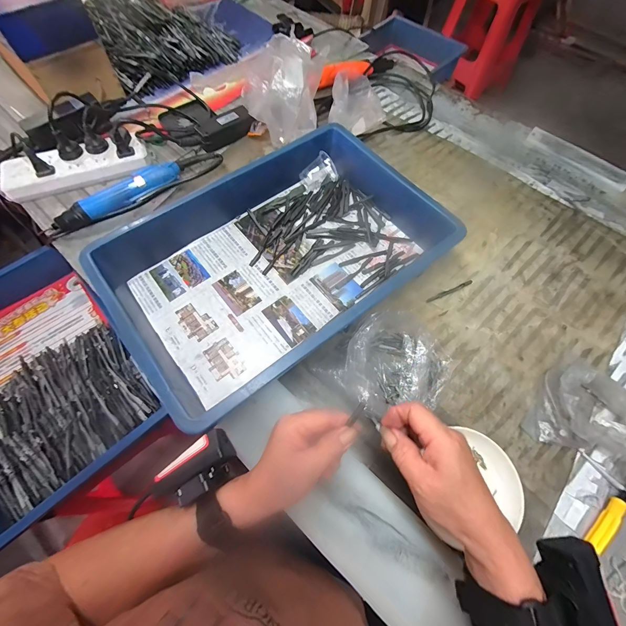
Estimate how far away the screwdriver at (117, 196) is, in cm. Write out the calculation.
Edges: (55, 229), (179, 166)
True size across the view ≈ 22.6 cm
Size in pixels = √((179 − 55)² + (229 − 166)²) = 139 px
Focal length ≈ 300 px
Depth = focal length × true size ÷ size in pixels = 300 × 22.6 ÷ 139 = 48.8 cm
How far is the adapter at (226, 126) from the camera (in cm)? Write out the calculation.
Edges: (201, 140), (253, 118)
True size across the view ≈ 10.7 cm
Size in pixels = √((253 − 201)² + (140 − 118)²) = 56 px
Depth = focal length × true size ÷ size in pixels = 300 × 10.7 ÷ 56 = 57.3 cm
